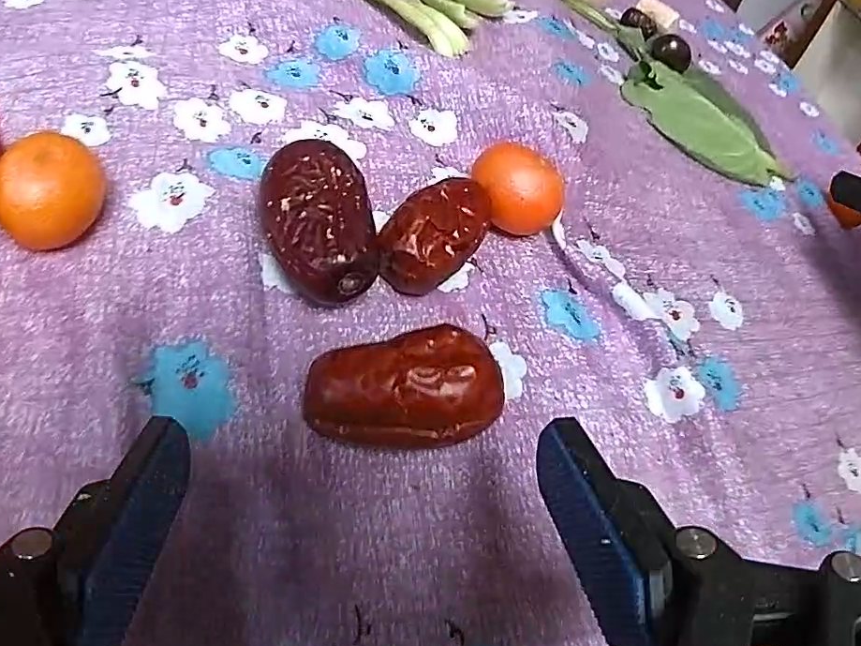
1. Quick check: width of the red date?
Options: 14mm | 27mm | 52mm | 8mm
27mm
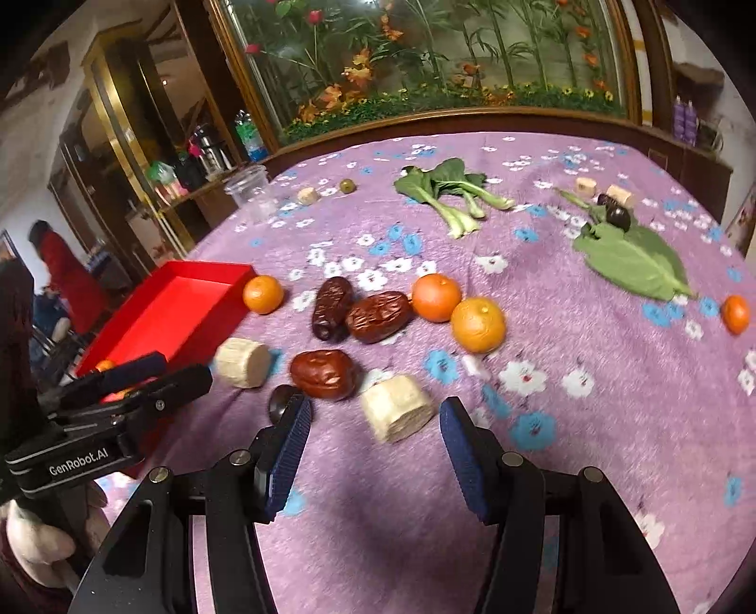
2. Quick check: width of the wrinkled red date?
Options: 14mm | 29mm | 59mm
29mm
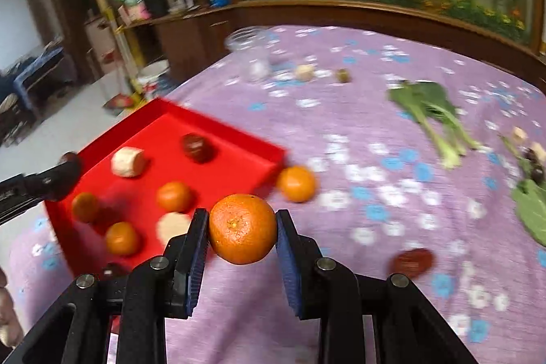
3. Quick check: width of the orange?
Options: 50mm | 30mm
30mm
